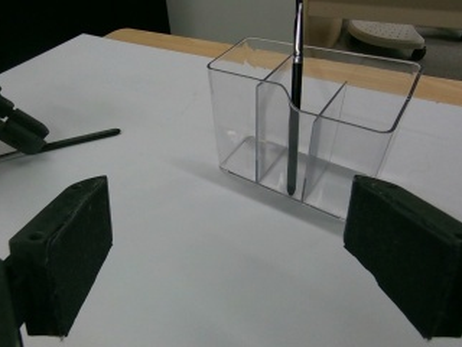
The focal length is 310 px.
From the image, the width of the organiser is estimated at 0.124 meters.
